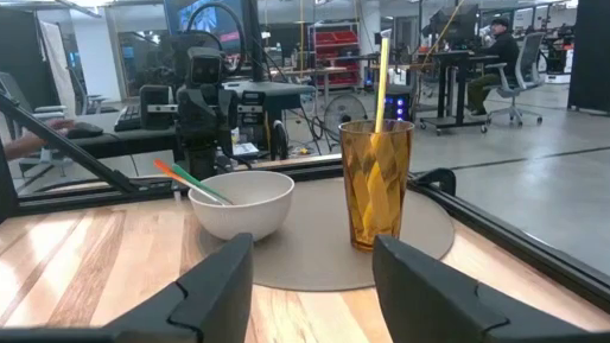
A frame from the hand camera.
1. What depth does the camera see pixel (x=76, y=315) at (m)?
Approximately 0.389m
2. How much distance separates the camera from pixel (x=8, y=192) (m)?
Approximately 0.642m
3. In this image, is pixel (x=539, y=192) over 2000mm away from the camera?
Yes
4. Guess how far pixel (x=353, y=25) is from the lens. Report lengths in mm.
Approximately 5260mm
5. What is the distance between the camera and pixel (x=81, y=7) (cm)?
Approximately 426.4cm
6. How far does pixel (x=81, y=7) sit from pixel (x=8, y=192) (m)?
Approximately 4.571m
